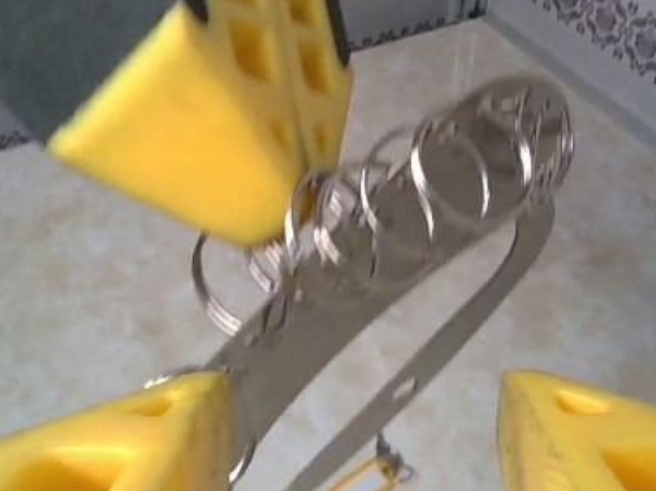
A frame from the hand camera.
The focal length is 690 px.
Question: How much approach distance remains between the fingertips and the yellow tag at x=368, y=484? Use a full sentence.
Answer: The axial distance from the jaws to the yellow tag at x=368, y=484 is 9.0 in.

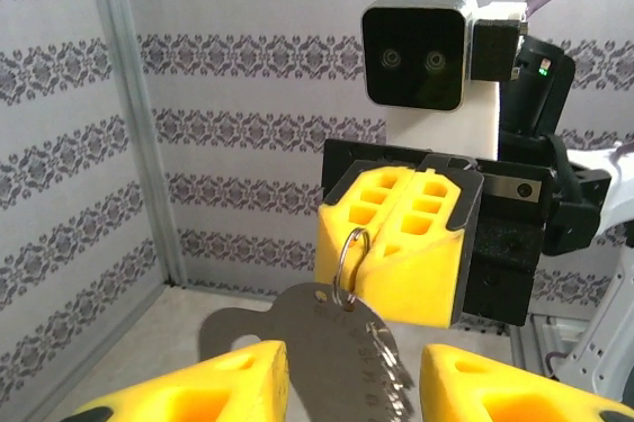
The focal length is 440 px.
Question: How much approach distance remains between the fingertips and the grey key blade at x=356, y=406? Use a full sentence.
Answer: The axial distance from the jaws to the grey key blade at x=356, y=406 is 0.7 in.

